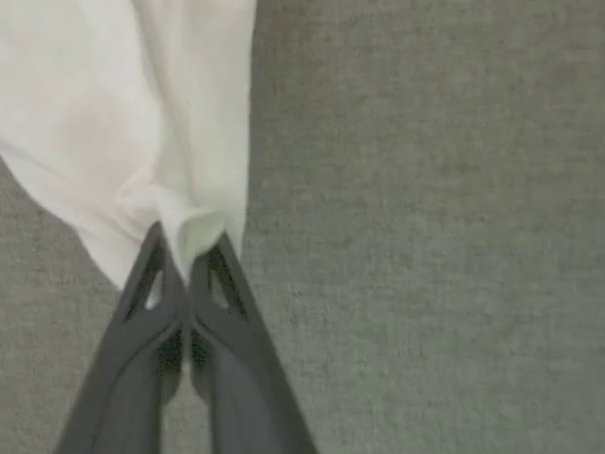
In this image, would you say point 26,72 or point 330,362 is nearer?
point 26,72

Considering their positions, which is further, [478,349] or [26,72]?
[478,349]

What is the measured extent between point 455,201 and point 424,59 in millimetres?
33

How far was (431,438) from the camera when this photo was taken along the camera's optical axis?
5.73 inches

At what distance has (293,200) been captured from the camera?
0.140m

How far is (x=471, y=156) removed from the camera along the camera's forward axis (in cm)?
13.3

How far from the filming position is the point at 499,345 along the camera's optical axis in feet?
0.454

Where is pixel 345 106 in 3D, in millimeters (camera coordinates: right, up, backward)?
(10, 29, -135)

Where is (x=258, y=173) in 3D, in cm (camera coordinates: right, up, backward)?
(-1.1, 1.3, -14.1)

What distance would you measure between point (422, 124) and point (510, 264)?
36mm

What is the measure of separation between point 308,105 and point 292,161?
1.4cm

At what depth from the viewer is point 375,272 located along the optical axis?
0.140 m

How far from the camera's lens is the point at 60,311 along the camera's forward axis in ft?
0.504

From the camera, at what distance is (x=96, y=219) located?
118 millimetres

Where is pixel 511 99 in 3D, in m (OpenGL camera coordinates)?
(0.045, 0.028, -0.131)

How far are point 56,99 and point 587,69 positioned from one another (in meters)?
0.116

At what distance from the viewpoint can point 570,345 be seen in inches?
5.38

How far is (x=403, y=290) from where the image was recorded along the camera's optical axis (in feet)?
0.457

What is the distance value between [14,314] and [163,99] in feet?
0.284

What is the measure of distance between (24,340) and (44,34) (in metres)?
0.091
